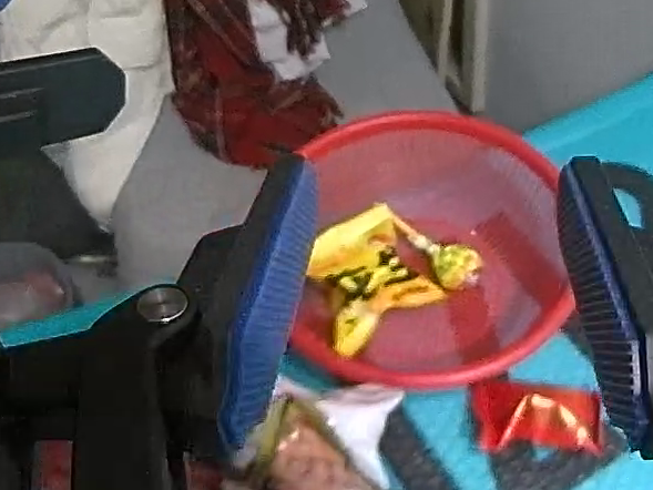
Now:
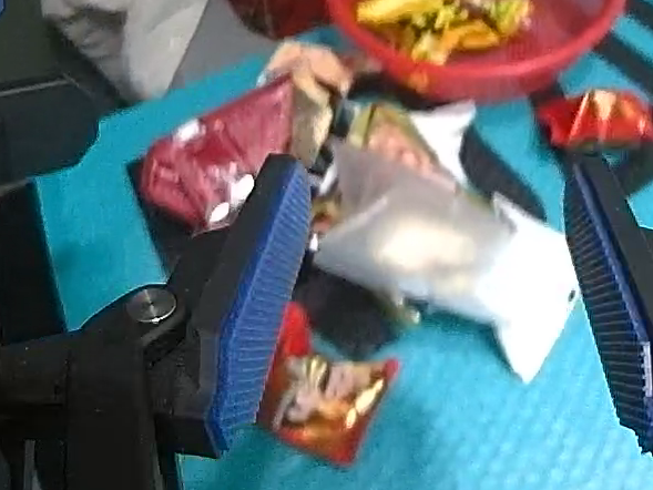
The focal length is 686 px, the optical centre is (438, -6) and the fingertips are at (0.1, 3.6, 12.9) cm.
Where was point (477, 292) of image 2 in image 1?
out of view
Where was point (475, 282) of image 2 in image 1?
out of view
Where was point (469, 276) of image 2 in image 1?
out of view
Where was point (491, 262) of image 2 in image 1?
out of view
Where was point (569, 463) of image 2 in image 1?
out of view
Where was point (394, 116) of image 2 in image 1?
[309, 412]
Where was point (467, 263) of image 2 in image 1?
out of view
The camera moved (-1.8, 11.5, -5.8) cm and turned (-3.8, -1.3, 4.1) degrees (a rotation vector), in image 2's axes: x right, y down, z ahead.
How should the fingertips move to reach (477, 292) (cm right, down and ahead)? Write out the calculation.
Match in image 1: out of view, so can't triangulate
Depth ≈ 24.2 cm
Right of the camera ≈ 1.5 cm
Down from the camera ≈ 11.2 cm
From the fingertips = (right, down, depth) − fingertips = (1.5, 11.2, 24.2) − (0.1, 3.6, 12.9) = (1.4, 7.6, 11.3) cm
Between the fingers? no
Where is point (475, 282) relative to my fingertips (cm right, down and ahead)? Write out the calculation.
Match in image 1: out of view, so can't triangulate
Depth ≈ 24.2 cm
Right of the camera ≈ 1.4 cm
Down from the camera ≈ 10.8 cm
From the fingertips = (right, down, depth) − fingertips = (1.4, 10.8, 24.2) − (0.1, 3.6, 12.9) = (1.3, 7.2, 11.3) cm
Between the fingers? no
